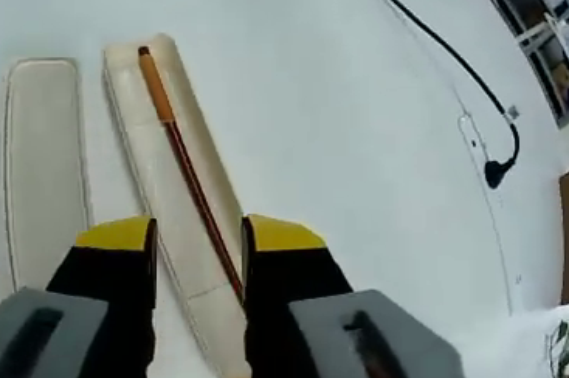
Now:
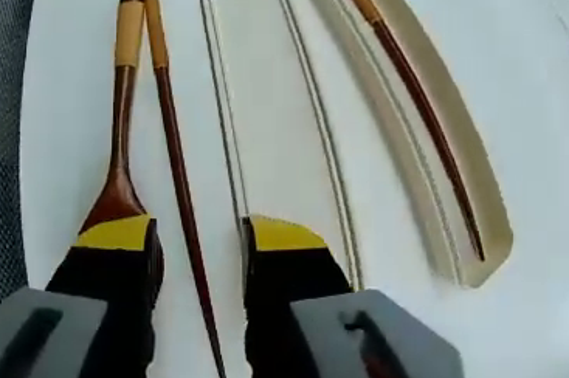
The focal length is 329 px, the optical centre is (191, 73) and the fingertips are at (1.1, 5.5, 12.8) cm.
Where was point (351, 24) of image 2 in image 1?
[123, 127]
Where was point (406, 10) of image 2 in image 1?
[197, 111]
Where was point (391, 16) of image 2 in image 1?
[185, 116]
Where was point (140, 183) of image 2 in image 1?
out of view
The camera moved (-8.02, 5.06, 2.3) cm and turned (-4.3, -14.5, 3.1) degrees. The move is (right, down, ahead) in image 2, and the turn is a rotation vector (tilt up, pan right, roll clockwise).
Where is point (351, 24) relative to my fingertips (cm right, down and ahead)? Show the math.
Same point in image 1: (123, 127)
Lens distortion: too large to triangulate
Estimated depth: about 18.5 cm
Right of the camera: about 9.9 cm
Down from the camera: about -3.1 cm
From the fingertips = (right, down, depth) - fingertips = (9.9, -3.1, 18.5) - (1.1, 5.5, 12.8) = (8.8, -8.6, 5.7) cm
Is that point where the fingertips would close? no
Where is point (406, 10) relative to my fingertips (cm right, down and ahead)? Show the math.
Same point in image 1: (197, 111)
Lens distortion: too large to triangulate
Estimated depth: about 18.0 cm
Right of the camera: about 14.2 cm
Down from the camera: about -4.2 cm
From the fingertips = (right, down, depth) - fingertips = (14.2, -4.2, 18.0) - (1.1, 5.5, 12.8) = (13.1, -9.7, 5.2) cm
Is that point where the fingertips would close? no
